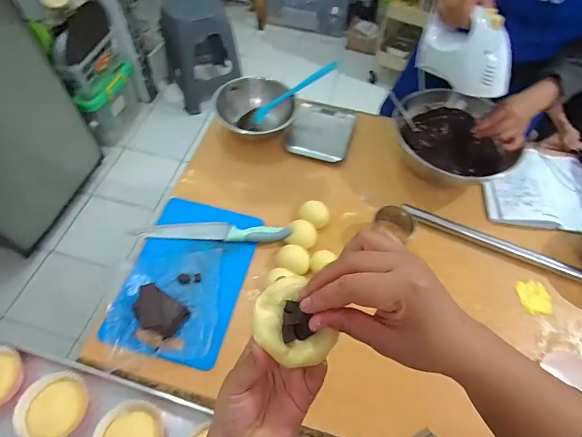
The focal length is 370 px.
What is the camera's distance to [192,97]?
191.9 cm

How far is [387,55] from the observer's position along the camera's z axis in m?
1.98

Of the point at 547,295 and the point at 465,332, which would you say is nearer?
the point at 465,332

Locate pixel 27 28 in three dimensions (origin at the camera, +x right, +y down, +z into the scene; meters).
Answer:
(-0.916, -0.661, 1.293)

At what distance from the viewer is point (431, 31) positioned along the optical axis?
753 mm

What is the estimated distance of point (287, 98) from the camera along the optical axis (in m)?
0.87

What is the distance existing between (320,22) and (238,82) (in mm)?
1856

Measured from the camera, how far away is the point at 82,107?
5.194 ft

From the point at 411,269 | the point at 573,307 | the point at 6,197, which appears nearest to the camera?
the point at 411,269

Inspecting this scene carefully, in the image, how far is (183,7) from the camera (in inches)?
69.99

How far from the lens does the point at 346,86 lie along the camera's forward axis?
7.441 ft

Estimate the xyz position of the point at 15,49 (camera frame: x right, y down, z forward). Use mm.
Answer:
(-957, -586, 1292)

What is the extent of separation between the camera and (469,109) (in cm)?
81.4

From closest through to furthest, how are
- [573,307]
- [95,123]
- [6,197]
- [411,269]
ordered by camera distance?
[411,269], [573,307], [6,197], [95,123]

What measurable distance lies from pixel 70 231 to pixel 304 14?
1.91 meters

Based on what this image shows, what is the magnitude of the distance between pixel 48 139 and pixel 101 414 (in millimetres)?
1294

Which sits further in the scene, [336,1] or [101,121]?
[336,1]

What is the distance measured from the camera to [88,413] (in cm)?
54.8

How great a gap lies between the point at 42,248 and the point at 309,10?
2.03m

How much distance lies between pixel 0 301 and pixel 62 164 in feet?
1.86

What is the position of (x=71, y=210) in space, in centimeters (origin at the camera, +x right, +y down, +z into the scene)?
(-93.3, -3.6, 158.6)

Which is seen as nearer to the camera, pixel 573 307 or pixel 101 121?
pixel 573 307

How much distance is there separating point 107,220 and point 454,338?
168.1 cm
